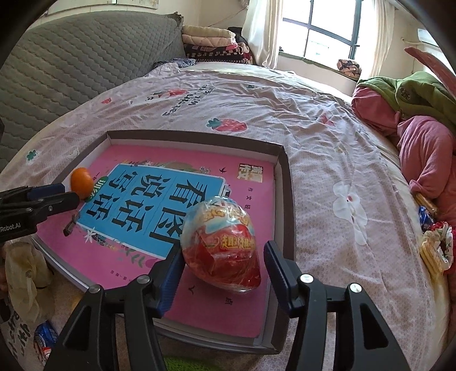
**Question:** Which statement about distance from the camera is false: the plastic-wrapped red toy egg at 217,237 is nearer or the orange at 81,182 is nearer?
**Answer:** the orange is nearer

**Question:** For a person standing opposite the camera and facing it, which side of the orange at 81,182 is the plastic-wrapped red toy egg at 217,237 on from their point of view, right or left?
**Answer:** left

